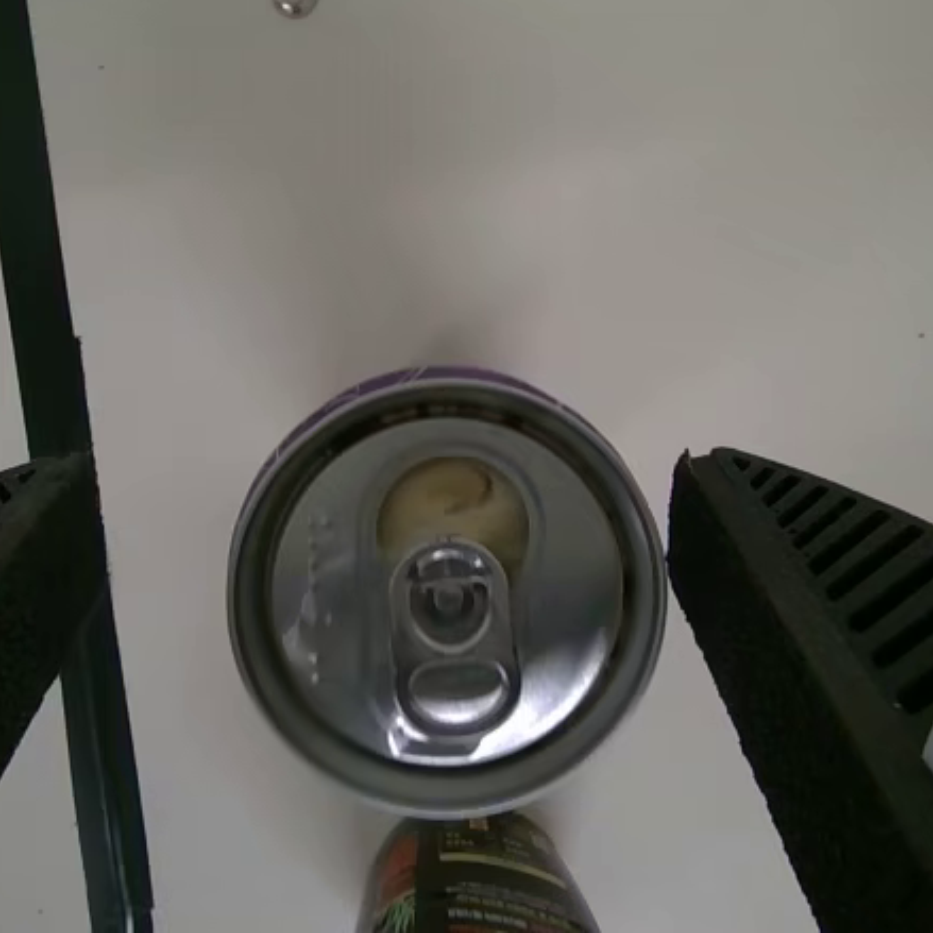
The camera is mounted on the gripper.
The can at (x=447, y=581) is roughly 5.5 centimeters across.
